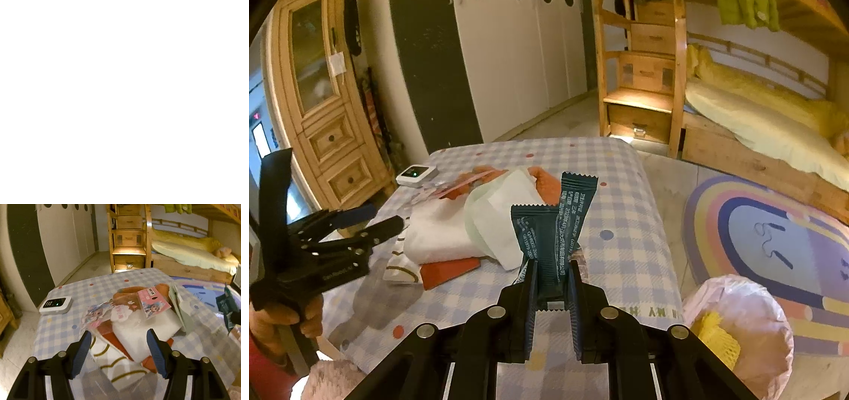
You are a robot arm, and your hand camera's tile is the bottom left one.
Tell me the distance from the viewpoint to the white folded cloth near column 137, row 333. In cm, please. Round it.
14 centimetres.
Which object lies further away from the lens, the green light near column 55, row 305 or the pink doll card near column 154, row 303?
The green light.
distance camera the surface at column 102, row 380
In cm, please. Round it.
13 centimetres.
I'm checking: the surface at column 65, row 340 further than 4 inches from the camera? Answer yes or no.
Yes.
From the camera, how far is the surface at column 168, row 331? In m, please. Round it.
0.15 metres.
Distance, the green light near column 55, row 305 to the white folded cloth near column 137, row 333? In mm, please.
220 millimetres.
